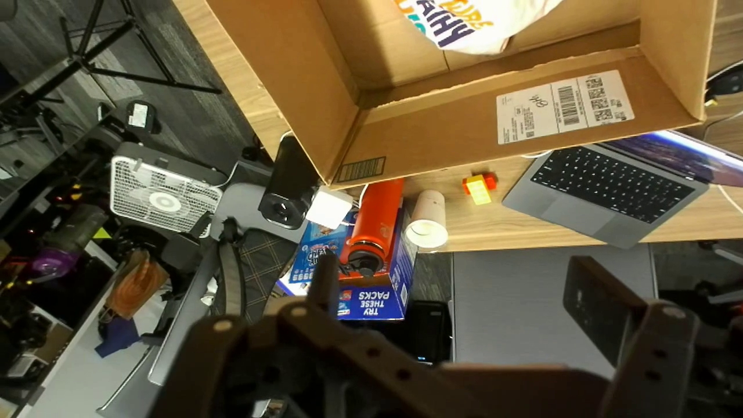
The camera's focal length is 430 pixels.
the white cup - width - 7 centimeters
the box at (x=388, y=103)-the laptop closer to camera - the box
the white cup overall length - 13 centimeters
